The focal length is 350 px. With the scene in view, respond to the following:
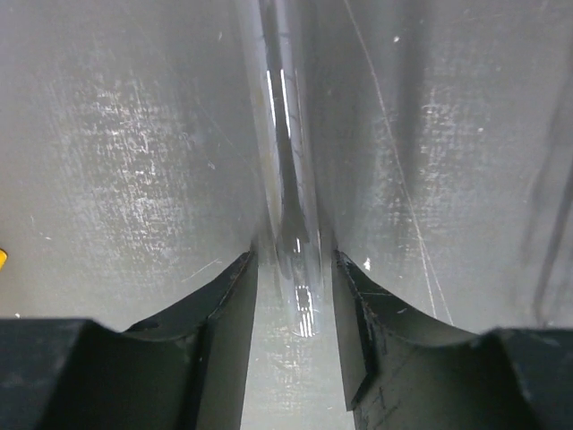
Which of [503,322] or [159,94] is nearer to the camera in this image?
[159,94]

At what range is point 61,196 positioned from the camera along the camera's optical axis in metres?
0.136

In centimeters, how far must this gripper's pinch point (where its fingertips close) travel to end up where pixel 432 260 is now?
6.0

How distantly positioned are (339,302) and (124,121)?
3.86 inches

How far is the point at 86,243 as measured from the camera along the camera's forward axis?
14.6 cm

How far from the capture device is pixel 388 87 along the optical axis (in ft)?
0.384

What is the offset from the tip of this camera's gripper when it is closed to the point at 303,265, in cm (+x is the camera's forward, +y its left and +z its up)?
(0.3, -0.5, -0.2)

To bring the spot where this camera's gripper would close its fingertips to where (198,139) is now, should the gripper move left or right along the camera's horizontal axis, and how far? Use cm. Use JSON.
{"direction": "left", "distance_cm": 3.4}

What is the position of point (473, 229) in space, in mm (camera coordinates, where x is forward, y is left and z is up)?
(144, -75, -6)

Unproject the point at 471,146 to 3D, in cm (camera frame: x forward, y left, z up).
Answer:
(12.7, -6.6, 2.5)

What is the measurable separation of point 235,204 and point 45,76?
0.077 metres

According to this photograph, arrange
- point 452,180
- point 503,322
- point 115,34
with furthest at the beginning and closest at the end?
point 503,322, point 452,180, point 115,34

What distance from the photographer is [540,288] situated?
0.159 meters

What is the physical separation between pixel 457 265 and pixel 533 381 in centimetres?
13.3

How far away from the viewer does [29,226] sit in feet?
0.468

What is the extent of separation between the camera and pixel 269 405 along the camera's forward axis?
197 mm

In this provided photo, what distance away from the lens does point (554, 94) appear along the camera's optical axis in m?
0.118

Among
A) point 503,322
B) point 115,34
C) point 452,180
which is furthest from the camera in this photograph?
point 503,322

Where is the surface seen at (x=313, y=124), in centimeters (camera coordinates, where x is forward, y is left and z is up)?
(12.3, -0.8, 3.2)

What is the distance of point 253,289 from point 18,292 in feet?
0.371

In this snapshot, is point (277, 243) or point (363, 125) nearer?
point (363, 125)

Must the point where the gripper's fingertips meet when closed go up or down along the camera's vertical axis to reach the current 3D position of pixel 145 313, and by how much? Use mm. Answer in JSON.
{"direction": "down", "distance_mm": 27}

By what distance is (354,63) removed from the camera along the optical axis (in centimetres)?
11.4

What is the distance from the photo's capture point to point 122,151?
128mm

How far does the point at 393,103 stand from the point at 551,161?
6.6 cm

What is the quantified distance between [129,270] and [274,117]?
93 mm

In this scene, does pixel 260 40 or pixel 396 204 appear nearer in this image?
pixel 260 40
